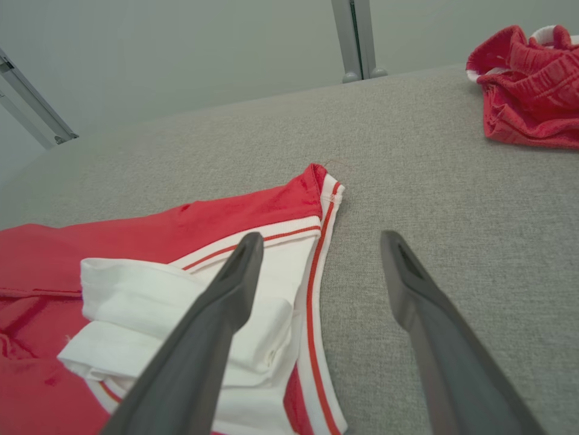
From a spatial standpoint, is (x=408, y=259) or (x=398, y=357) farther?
(x=398, y=357)

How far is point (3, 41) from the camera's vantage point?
85.4 cm

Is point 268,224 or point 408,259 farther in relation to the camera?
point 268,224

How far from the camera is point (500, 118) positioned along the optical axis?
19.8 centimetres

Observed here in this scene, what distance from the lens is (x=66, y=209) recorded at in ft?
1.154

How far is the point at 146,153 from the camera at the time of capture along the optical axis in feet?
1.275

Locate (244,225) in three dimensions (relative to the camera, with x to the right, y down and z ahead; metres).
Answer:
(-0.031, 0.006, 0.211)

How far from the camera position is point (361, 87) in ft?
1.170

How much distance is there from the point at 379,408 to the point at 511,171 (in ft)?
0.560

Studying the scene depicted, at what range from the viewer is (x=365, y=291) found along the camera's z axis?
168mm

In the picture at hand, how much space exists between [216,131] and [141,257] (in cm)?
19.5

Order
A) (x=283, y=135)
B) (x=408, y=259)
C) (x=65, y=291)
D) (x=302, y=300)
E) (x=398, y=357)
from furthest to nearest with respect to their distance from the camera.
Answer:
(x=283, y=135)
(x=65, y=291)
(x=302, y=300)
(x=398, y=357)
(x=408, y=259)

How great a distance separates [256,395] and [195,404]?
0.087 meters

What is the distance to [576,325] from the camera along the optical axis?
125mm

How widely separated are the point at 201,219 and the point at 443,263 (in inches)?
6.71

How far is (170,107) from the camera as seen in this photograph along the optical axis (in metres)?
0.895

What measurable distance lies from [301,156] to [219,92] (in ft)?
2.141

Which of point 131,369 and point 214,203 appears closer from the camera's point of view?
point 131,369

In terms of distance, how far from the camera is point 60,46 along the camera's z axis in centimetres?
82.9

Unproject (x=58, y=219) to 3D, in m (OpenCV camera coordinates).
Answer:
(-0.254, 0.002, 0.341)

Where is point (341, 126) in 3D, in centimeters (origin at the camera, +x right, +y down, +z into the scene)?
(5.2, -8.9, 28.9)

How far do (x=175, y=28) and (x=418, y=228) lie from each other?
799mm

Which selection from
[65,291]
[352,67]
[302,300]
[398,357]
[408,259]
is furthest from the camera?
[352,67]
